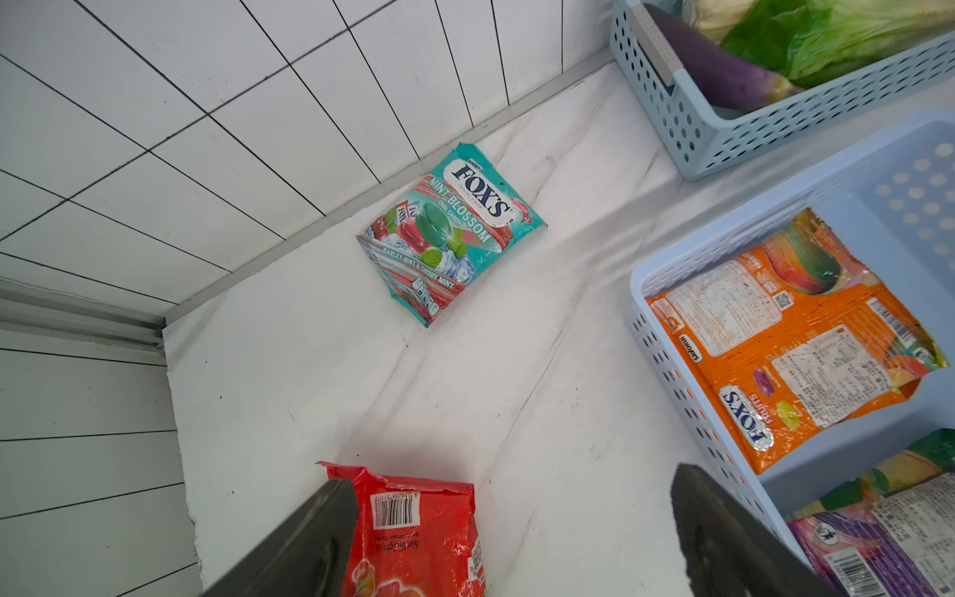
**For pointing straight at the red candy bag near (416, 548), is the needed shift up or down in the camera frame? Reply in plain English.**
The answer is down.

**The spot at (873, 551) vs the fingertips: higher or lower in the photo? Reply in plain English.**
The spot at (873, 551) is lower in the photo.

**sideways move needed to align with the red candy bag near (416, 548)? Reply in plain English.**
5.6 centimeters to the left, more or less.

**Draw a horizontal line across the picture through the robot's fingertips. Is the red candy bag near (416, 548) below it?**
Yes.

